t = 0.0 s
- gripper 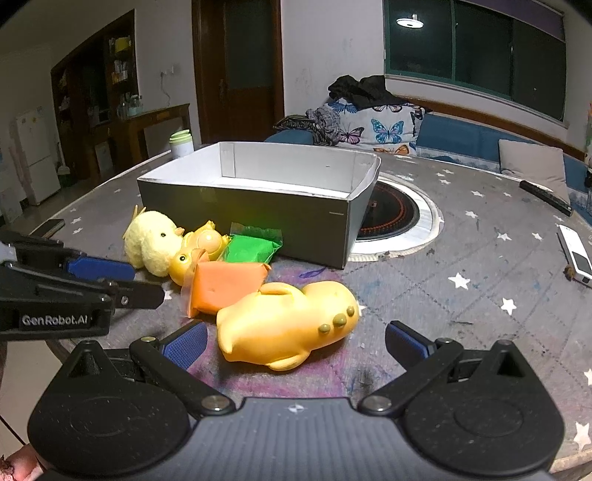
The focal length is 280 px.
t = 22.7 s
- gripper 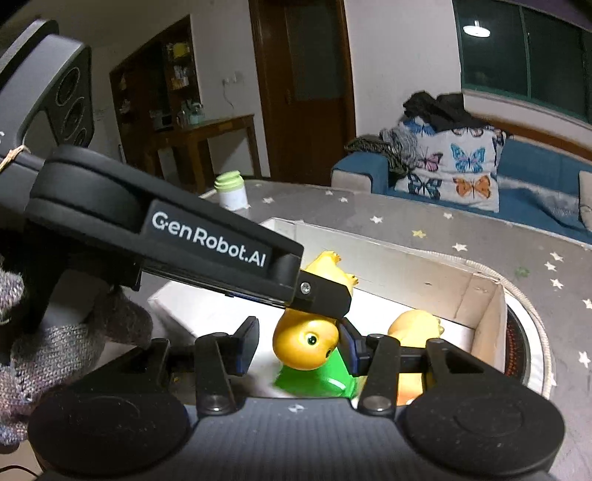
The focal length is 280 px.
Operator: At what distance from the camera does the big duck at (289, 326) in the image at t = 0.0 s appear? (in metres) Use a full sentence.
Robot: Relative to the camera, the big duck at (289, 326) in the image at t = 0.0 s sits at a depth of 0.161 meters.
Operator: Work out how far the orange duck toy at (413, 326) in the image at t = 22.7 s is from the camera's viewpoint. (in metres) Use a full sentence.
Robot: Looking through the camera, the orange duck toy at (413, 326) in the image at t = 22.7 s is about 0.206 meters away.
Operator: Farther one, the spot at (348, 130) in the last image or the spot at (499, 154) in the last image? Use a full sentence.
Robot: In terms of distance to the camera, between the spot at (348, 130) in the last image and the spot at (499, 154) in the last image the larger belongs to the spot at (348, 130) in the last image.
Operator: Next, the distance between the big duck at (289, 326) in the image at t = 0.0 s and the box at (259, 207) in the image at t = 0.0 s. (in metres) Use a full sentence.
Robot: distance from the big duck at (289, 326) in the image at t = 0.0 s to the box at (259, 207) in the image at t = 0.0 s is roughly 0.134 meters
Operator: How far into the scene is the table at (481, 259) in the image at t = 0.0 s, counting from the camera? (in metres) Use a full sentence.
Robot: The distance from the camera to the table at (481, 259) in the image at t = 0.0 s is 0.269 meters.
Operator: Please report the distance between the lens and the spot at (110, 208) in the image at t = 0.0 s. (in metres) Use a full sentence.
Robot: From where the picture was taken, the spot at (110, 208) in the image at t = 0.0 s is about 0.427 meters away.
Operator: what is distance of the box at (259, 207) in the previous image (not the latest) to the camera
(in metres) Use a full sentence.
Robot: The box at (259, 207) in the previous image (not the latest) appears at a camera distance of 0.257 meters.
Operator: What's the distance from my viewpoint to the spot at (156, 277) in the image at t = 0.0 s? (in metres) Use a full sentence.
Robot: Looking through the camera, the spot at (156, 277) in the image at t = 0.0 s is about 0.259 meters away.
